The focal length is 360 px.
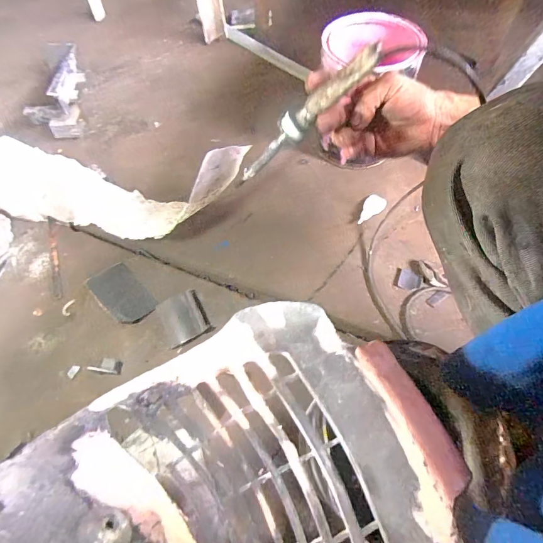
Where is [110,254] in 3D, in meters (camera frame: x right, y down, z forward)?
(-0.283, -0.030, 0.624)

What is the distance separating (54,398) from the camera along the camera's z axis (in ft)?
1.672

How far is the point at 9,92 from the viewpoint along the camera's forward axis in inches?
32.26

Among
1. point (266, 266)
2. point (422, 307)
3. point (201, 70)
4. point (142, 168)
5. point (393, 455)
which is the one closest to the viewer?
point (393, 455)

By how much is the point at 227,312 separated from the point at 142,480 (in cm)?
25.1

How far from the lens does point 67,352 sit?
0.540 metres

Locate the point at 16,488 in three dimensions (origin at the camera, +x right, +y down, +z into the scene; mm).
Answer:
(-255, 217, 355)

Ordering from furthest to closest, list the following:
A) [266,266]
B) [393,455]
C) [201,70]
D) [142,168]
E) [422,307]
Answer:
[201,70]
[142,168]
[266,266]
[422,307]
[393,455]

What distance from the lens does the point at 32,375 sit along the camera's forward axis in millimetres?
529

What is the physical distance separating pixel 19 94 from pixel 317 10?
79.3cm

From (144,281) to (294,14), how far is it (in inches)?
32.45

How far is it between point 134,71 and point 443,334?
866 millimetres

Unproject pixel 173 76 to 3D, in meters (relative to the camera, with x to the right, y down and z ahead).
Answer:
(-0.229, -0.455, 0.829)

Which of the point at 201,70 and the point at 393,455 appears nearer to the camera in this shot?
the point at 393,455

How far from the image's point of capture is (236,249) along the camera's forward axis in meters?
0.631

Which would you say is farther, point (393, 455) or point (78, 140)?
point (78, 140)

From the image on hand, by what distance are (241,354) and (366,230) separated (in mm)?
393

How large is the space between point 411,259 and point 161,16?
920 millimetres

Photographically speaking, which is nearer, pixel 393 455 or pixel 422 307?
pixel 393 455

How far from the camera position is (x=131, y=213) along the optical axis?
626mm

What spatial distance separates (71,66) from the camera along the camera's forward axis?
75.9 cm

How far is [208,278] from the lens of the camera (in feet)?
1.973

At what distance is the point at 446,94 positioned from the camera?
35.8 cm
